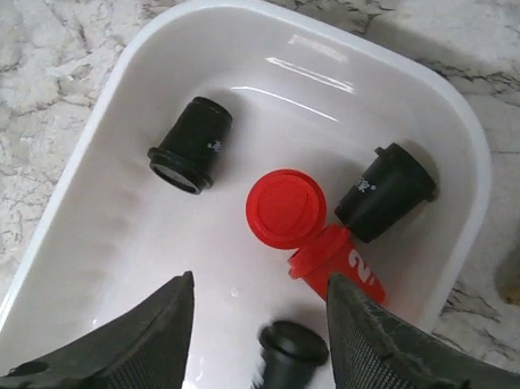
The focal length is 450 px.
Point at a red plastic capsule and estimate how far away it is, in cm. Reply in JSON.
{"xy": [287, 210], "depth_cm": 19.8}
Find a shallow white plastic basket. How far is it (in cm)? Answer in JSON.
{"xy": [116, 231], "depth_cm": 23.9}
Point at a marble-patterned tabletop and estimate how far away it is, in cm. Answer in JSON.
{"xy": [2, 94], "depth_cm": 26.6}
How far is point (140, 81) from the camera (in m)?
0.199
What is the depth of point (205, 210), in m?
0.244
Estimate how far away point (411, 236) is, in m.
0.227
